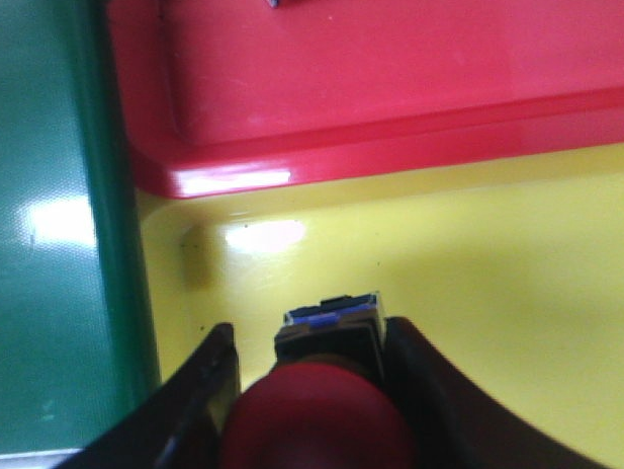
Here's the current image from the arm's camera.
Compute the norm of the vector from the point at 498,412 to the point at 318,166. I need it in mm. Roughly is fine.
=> 131mm
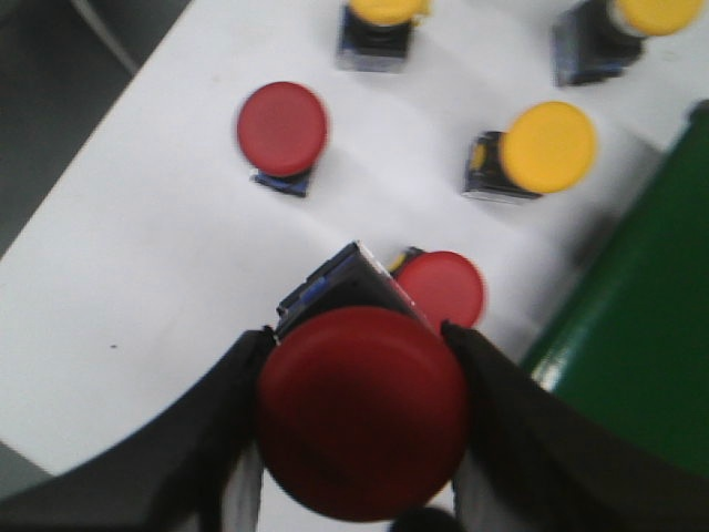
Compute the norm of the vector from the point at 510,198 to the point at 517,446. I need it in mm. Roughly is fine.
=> 215mm
